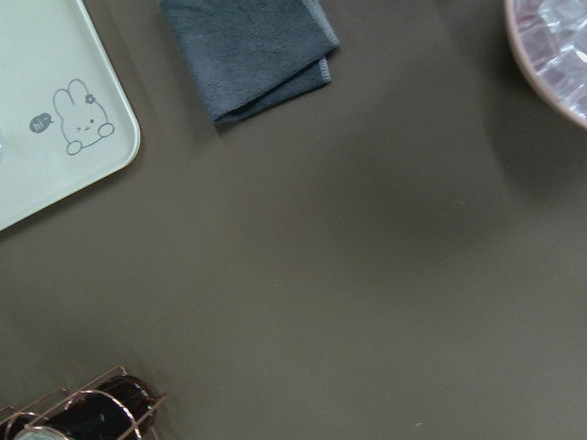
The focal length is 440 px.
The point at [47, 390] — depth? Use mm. 498
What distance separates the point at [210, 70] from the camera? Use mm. 383
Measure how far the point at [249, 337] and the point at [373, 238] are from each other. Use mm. 156
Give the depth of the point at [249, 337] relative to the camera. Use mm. 429
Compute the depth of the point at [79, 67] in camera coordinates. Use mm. 424
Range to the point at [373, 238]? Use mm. 386
